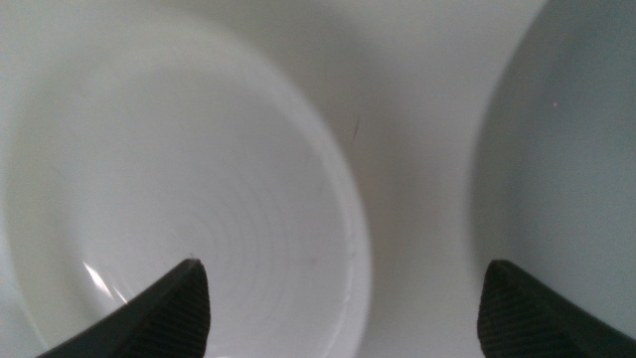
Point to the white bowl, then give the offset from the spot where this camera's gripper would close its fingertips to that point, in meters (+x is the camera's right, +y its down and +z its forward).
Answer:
(170, 189), offset (-0.069, -0.029, 0.078)

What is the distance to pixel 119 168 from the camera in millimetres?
202

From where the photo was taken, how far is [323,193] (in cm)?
17.8

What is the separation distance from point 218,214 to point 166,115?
0.154 ft

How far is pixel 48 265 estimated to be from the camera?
224mm

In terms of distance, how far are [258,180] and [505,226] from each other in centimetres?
9.6

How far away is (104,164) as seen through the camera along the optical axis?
203 millimetres

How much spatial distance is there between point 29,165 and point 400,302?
185 millimetres

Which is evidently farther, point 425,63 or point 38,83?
point 38,83

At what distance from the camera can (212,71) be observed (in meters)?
0.181

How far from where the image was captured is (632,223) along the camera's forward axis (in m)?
0.153

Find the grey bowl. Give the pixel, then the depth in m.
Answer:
[571,149], 0.154 m

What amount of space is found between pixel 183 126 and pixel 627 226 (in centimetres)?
17.0

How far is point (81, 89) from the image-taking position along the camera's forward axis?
20.1 cm

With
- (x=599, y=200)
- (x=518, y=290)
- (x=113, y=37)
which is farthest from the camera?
(x=113, y=37)

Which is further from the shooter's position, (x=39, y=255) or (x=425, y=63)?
(x=39, y=255)

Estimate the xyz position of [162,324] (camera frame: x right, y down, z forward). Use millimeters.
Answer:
(-30, 29, 91)

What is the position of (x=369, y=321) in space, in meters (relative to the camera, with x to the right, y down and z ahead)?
(0.024, 0.058, 0.187)

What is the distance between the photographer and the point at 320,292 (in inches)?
7.31
